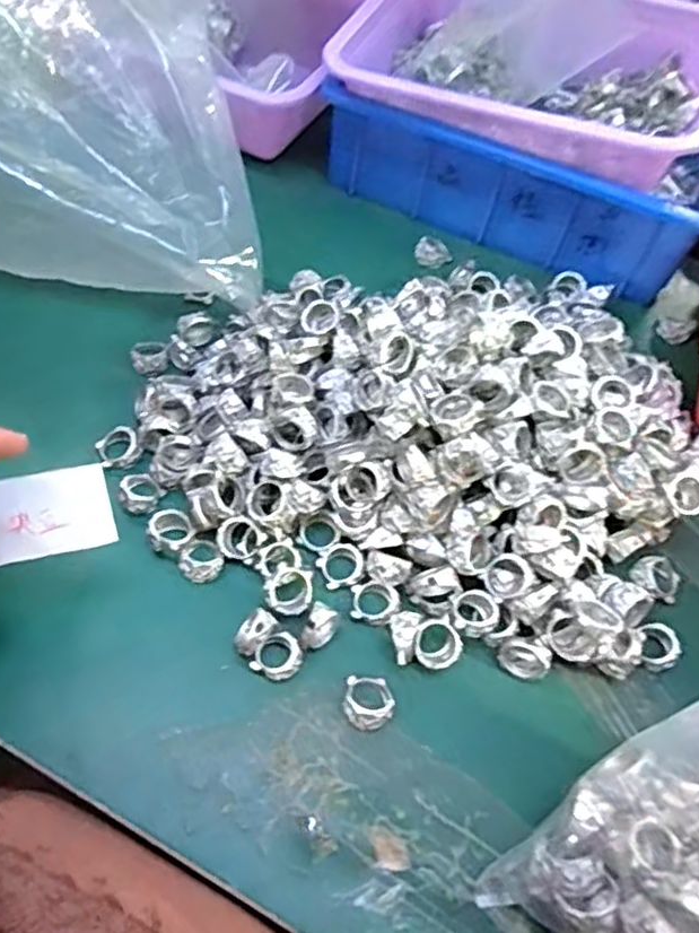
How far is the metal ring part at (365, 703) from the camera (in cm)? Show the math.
Opposite edges: (368, 676), (368, 731)
Actual size ≈ 2.7 cm
Apparent size = 731 − 676 = 55 px
Focal length ≈ 720 px
Distance = focal length × actual size / apparent size = 720 × 2.7 / 55 = 35.3 cm
